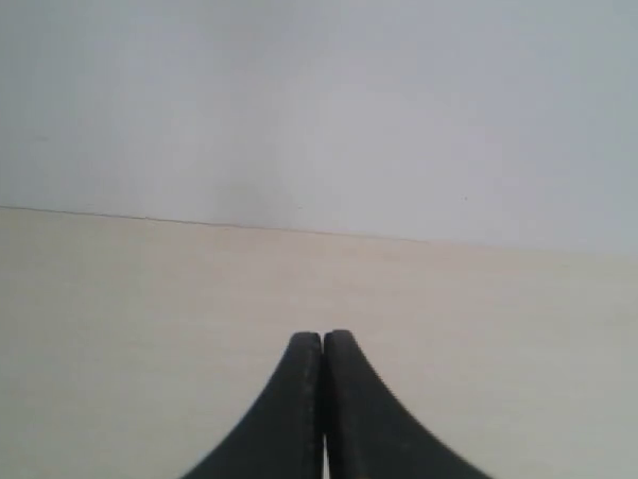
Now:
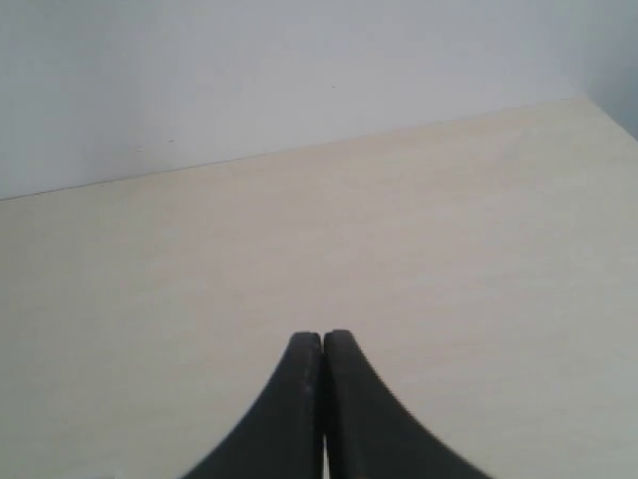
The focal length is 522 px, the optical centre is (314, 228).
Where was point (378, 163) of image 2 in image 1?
[488, 278]
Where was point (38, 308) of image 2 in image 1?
[155, 344]
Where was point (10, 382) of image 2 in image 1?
[122, 415]
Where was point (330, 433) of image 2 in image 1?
on the gripper
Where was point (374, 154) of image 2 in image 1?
[485, 267]
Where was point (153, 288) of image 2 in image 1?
[257, 354]
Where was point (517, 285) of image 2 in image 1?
[606, 464]
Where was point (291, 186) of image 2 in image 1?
[398, 280]
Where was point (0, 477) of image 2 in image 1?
out of view
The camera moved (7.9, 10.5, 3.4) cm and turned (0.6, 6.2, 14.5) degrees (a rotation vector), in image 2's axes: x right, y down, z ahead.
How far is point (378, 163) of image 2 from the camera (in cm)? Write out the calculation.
Same point in image 1: (488, 278)
Lens distortion: small
Without the rotation = (488, 278) rotated by (-0.6, -6.2, -14.5) degrees = (435, 245)
Parallax in y = 245 − 163 = 82 px
Pixels from centre = 245 − 228 = 17 px
Depth = (focal length × move down − pixels from centre × move ahead) ÷ parallax = (522 × 10.5 − 17 × 3.4) ÷ 82 = (5481 − 57.8) ÷ 82 = 5423.2 ÷ 82 = 66.1 cm
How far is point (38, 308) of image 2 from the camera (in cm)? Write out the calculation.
Same point in image 1: (155, 344)
Lens distortion: small
Without the rotation = (155, 344) rotated by (-0.6, -6.2, -14.5) degrees = (128, 399)
Parallax in y = 399 − 308 = 91 px
Pixels from centre = 399 − 228 = 171 px
Depth = (focal length × move down − pixels from centre × move ahead) ÷ parallax = (522 × 10.5 − 171 × 3.4) ÷ 91 = (5481 − 581.4) ÷ 91 = 4899.6 ÷ 91 = 53.8 cm
